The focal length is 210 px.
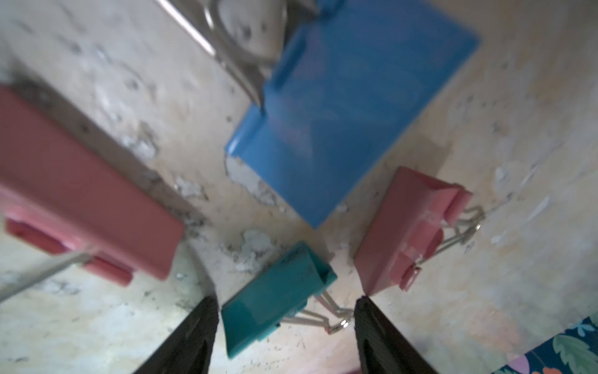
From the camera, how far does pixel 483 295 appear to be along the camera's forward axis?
0.598ft

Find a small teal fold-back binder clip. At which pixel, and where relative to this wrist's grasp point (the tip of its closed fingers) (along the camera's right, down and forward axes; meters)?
(274, 291), offset (-0.006, -0.011, -0.010)

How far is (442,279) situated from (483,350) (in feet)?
0.838

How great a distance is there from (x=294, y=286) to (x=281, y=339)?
6.5 centimetres

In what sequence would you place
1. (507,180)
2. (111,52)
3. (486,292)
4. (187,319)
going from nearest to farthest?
(111,52)
(187,319)
(507,180)
(486,292)

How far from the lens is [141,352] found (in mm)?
97

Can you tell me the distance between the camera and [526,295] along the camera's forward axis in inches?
8.42

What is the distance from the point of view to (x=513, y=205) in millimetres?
123

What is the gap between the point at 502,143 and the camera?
0.095m

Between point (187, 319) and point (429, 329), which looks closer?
point (187, 319)

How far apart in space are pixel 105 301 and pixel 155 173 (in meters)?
0.055

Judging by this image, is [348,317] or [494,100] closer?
[494,100]

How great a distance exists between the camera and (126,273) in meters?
0.066

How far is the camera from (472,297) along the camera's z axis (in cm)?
17.8

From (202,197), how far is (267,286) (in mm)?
45

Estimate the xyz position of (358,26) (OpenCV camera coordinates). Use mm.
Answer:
(15, -32, 45)

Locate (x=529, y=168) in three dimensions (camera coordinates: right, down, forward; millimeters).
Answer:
(127, -10, 110)

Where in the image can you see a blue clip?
(350,106)

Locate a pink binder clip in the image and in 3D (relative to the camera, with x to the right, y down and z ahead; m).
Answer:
(407, 227), at (0.044, 0.014, 0.079)

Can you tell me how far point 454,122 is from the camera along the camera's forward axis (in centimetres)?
8.2
